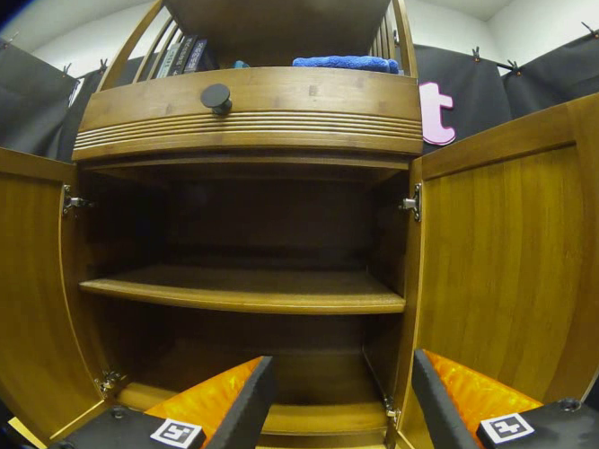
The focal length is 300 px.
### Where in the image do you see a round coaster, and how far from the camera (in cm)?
not in frame

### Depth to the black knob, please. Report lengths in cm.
31.8 centimetres

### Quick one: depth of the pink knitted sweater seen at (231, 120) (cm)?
not in view

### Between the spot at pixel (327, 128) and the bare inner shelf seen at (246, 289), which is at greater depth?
the bare inner shelf seen at (246, 289)

